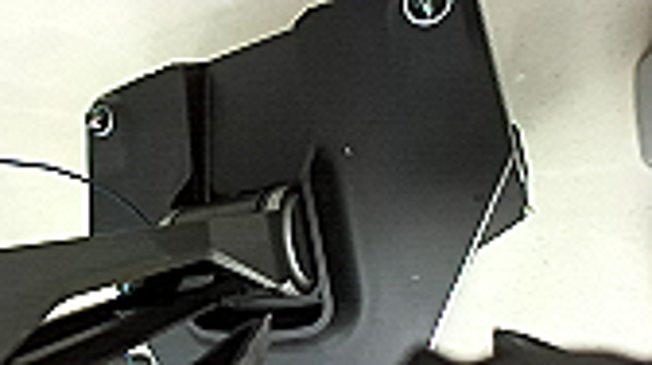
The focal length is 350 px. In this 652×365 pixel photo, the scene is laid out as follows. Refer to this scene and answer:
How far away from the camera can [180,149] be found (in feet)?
1.739

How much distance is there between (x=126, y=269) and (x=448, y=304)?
12.03 inches

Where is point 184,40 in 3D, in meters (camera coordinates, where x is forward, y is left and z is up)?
(0.853, 0.343, 0.345)

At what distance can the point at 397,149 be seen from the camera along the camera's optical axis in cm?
40.8

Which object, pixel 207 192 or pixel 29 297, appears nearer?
pixel 29 297

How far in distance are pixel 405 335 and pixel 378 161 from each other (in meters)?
0.196

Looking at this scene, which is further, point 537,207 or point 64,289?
point 537,207

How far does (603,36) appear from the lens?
0.573m

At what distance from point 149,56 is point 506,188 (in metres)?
0.881

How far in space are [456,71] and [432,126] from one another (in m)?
0.066

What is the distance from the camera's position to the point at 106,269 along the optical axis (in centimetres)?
20.4

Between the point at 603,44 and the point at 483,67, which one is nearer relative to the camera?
the point at 483,67

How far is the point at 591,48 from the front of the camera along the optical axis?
58.0 centimetres

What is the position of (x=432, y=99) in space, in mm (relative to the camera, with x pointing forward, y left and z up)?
(402, -123, 96)

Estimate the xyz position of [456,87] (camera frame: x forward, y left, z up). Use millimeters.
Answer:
(396, -147, 107)

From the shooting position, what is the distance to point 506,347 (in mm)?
99

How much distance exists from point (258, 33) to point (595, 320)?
0.854m

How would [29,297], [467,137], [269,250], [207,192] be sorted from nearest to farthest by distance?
[29,297] < [269,250] < [467,137] < [207,192]

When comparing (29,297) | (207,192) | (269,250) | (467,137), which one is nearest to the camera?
(29,297)

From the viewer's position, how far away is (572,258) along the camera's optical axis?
1.961ft

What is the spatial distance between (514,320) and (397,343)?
35.7 cm

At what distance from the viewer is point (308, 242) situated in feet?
1.261

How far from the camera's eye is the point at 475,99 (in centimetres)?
38.9
